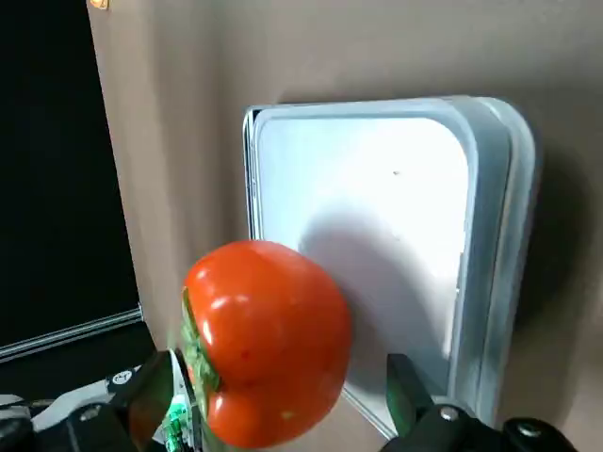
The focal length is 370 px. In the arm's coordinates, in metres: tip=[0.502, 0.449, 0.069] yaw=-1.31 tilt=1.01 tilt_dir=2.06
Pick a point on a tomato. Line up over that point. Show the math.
Tomato: at (267, 340)
Going straight down, the gripper lands at: (282, 355)
Offset right in the image ≈ 0.010 m, ignoring height (the point only appears left of the landing spot because of the viewpoint)
Offset up in the image ≈ 0.018 m
Image right, in the arm's axes = (cos(yaw), sin(yaw)) = (cos(-1.31), sin(-1.31)) = (0.258, -0.966)
Image up, in the arm's axes = (-sin(yaw), cos(yaw)) = (0.966, 0.258)
Move = offset right · image right + offset up · image up = 0.010 · (0.258, -0.966) + 0.018 · (0.966, 0.258) = (0.020, -0.005) m
Goal = tip + move = (0.502, 0.449) + (0.020, -0.005) = (0.522, 0.444) m
Distance to move = √(0.020² + (-0.005)²) = 0.021 m
Already lined up (within 0.02 m)? 0.021 ≥ 0.02, so no
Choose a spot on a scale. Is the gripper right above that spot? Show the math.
Scale: at (378, 189)
Going straight down, the gripper lands at: (282, 355)
Offset right in the image ≈ 0.013 m
Offset up in the image ≈ 0.070 m
Image right, in the arm's axes = (cos(yaw), sin(yaw)) = (cos(-1.31), sin(-1.31)) = (0.258, -0.966)
Image up, in the arm's axes = (-sin(yaw), cos(yaw)) = (0.966, 0.258)
Move = offset right · image right + offset up · image up = 0.013 · (0.258, -0.966) + 0.070 · (0.966, 0.258) = (0.071, 0.006) m
Goal = tip + move = (0.502, 0.449) + (0.071, 0.006) = (0.573, 0.455) m
Distance to move = √(0.071² + 0.006²) = 0.071 m
Lined up (within 0.02 m)? 0.071 ≥ 0.02, so no
